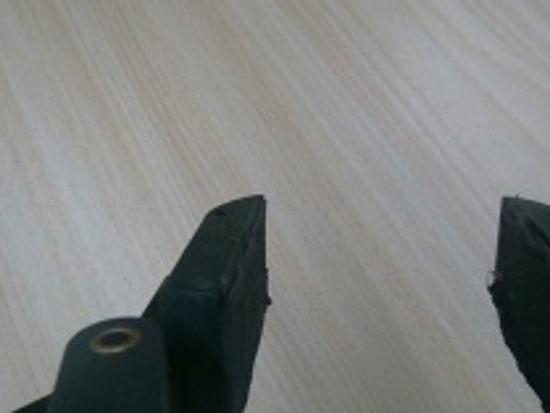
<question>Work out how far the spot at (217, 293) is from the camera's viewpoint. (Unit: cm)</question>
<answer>approximately 7.4 cm</answer>
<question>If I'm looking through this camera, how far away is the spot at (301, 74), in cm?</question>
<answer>approximately 20.4 cm</answer>
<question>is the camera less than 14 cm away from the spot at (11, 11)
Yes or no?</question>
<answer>no</answer>
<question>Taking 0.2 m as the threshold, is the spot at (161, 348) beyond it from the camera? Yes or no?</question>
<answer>no</answer>
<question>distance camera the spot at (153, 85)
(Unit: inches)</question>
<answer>approximately 8.2 in</answer>
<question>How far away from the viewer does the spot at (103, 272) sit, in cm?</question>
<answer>approximately 18.4 cm</answer>
